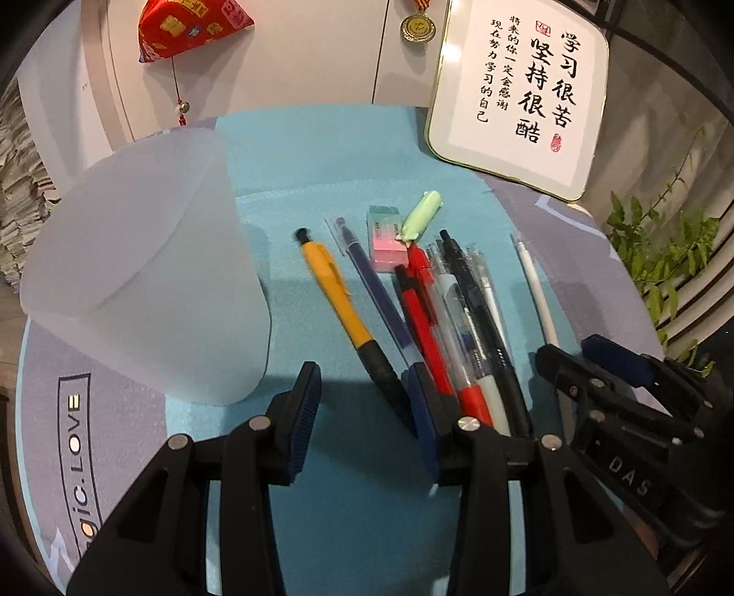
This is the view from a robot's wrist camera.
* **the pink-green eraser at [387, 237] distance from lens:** 16cm
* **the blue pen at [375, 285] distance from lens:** 15cm
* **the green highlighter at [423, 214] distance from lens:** 17cm
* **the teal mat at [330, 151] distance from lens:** 22cm
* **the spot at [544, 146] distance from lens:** 21cm
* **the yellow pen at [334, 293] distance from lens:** 14cm
